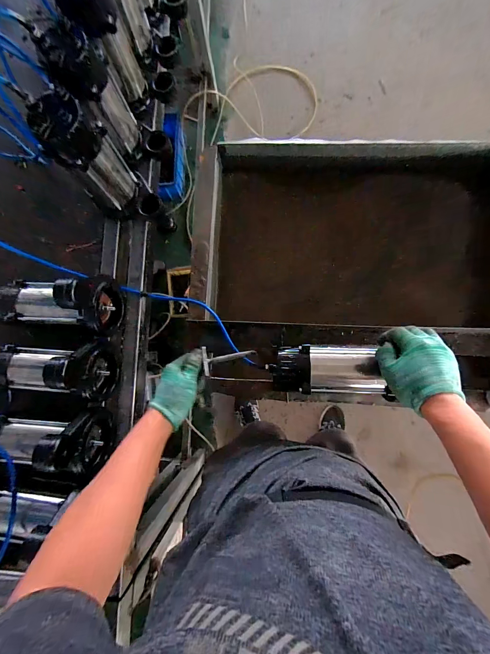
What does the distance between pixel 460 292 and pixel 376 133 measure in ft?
4.525

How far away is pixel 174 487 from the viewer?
0.930m

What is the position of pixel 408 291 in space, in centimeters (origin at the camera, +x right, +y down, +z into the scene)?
(43.1, -9.3, 75.5)

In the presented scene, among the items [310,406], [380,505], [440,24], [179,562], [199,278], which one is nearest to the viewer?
[179,562]

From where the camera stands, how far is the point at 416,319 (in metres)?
0.744

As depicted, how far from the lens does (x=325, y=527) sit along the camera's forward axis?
0.299m

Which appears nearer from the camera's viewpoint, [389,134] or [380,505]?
[380,505]

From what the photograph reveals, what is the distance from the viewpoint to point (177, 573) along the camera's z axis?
327 mm

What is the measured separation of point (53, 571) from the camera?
31.3cm

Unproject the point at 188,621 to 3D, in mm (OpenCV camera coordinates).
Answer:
(-40, 210, 205)

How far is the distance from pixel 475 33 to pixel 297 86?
89.3cm

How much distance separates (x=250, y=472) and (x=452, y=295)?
0.638 metres

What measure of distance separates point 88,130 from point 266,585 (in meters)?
0.641

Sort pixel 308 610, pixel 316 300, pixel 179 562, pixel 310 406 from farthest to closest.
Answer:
pixel 310 406
pixel 316 300
pixel 179 562
pixel 308 610

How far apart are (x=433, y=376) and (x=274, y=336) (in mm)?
316

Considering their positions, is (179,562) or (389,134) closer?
(179,562)

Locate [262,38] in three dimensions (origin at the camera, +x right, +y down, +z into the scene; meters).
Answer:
(0.100, -1.616, 1.611)

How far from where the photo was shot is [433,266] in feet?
2.383

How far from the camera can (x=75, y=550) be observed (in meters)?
0.330

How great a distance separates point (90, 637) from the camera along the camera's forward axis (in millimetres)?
267

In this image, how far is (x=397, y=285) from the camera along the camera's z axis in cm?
76.4

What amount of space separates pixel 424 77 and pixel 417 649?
229.9cm

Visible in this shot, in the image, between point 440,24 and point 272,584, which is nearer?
point 272,584
